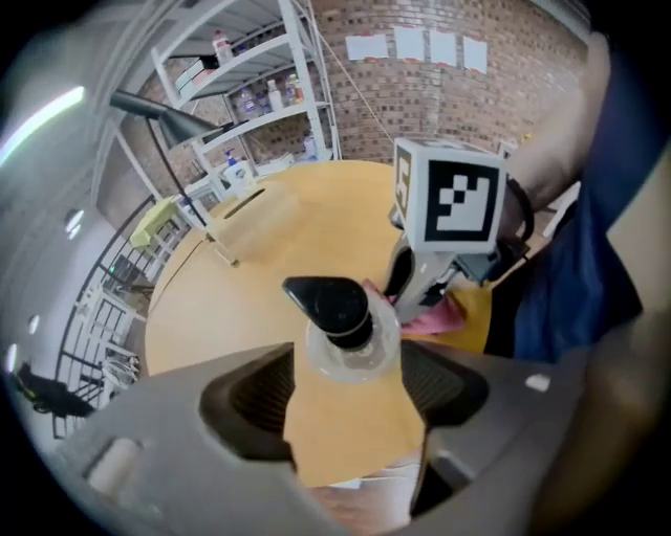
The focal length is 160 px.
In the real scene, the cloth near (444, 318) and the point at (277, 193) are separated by 423 mm, point to point.
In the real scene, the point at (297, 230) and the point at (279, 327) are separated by 223 mm, point to point.
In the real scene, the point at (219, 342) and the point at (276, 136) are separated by 1726 mm, point to point.
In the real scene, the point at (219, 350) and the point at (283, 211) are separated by 339 mm, point to point.
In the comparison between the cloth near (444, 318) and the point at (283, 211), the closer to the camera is the cloth near (444, 318).
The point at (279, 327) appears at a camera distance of 227 mm.
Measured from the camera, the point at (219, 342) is 219 mm away.
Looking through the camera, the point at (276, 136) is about 1190 mm away.
